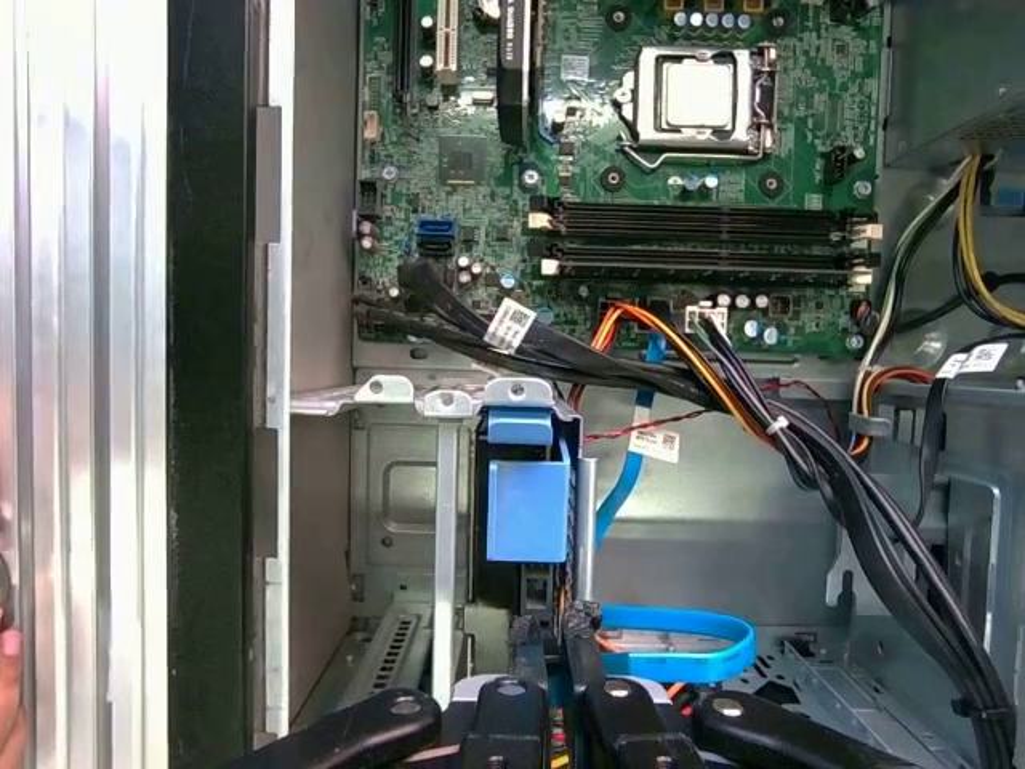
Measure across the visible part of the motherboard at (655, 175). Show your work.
Physical size ≈ 24.2 cm
Edges: (360, 171), (874, 179)
Size in pixels = √((874 - 360)² + (179 - 171)²) = 514 px
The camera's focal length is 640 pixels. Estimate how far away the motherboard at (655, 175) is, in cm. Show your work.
Depth = focal length × physical size / size in pixels = 640 × 24.2 / 514 = 30.1 cm
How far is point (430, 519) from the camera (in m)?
0.319
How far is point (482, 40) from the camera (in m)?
0.291
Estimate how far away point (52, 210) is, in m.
0.316
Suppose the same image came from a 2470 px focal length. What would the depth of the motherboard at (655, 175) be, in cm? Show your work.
Depth = focal length × physical size / size in pixels = 2470 × 24.2 / 514 = 116.3 cm
